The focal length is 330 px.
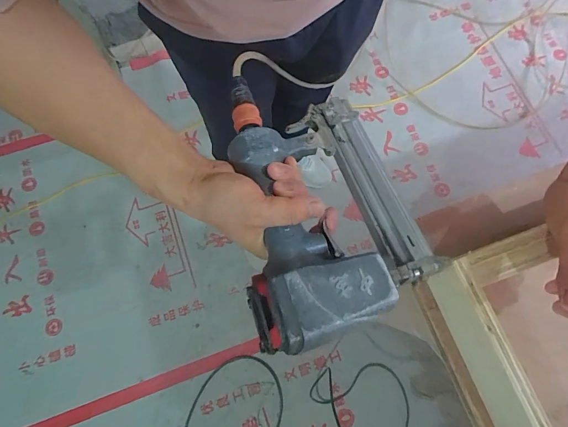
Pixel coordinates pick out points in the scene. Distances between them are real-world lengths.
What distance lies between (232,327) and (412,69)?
1.16m

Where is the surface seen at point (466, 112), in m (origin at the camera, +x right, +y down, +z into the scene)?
(0.692, -0.383, 1.270)

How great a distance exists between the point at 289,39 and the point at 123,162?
312mm

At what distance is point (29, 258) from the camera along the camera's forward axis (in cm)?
106.7

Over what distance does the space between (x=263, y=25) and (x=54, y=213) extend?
1025mm

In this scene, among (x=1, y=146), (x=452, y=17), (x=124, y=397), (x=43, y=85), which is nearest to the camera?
(x=43, y=85)

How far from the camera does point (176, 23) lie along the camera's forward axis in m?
0.44

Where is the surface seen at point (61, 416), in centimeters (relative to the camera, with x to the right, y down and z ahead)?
(-64.5, 58.7, 97.0)

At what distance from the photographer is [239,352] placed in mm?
1031

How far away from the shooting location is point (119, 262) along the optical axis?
1.10 metres

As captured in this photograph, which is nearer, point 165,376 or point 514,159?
point 165,376

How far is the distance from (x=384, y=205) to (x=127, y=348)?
3.316 feet

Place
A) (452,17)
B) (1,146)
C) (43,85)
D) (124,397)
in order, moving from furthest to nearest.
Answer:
1. (452,17)
2. (1,146)
3. (124,397)
4. (43,85)

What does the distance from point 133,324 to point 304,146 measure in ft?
3.13

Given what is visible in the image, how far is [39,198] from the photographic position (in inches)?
44.35

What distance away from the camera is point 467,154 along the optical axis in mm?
1223

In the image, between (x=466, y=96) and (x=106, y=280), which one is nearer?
(x=106, y=280)

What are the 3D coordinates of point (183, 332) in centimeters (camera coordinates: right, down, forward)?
(-31.1, 37.0, 103.8)

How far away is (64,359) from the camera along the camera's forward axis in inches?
39.20

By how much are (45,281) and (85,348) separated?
0.25 m

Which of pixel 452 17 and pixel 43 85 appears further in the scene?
pixel 452 17

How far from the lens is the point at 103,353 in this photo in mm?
1023

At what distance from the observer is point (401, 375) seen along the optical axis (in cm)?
100.1
